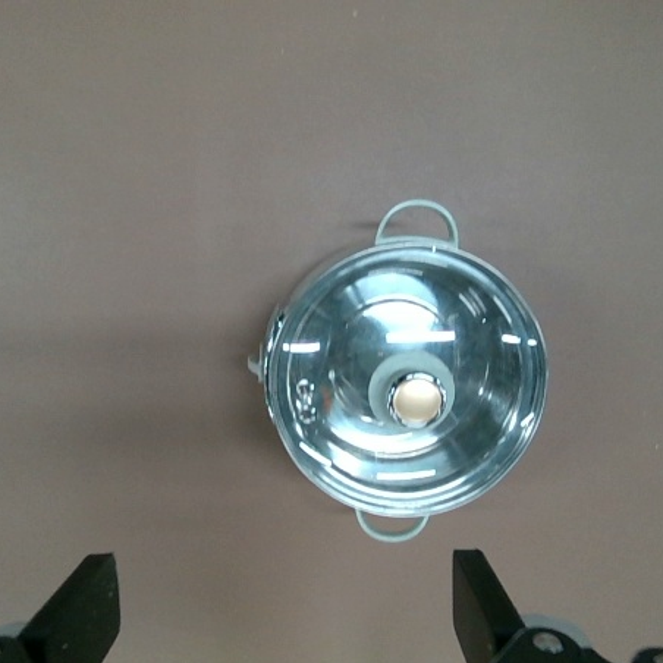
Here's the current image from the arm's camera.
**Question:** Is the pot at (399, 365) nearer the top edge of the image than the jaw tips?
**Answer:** Yes.

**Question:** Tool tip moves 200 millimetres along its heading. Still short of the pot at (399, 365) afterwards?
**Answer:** Yes.

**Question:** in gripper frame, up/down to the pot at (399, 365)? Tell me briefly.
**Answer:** Around 17 millimetres up, I think.

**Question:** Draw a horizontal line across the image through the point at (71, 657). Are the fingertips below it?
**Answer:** No.

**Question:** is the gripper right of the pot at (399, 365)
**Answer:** No.

